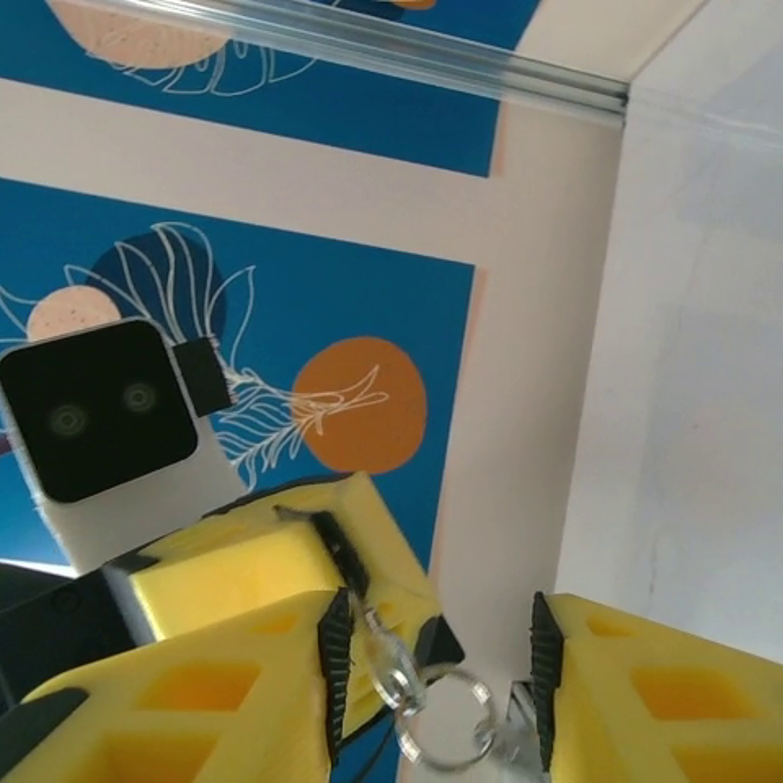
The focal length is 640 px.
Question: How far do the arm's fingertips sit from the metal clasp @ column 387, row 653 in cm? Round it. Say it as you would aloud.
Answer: Three centimetres

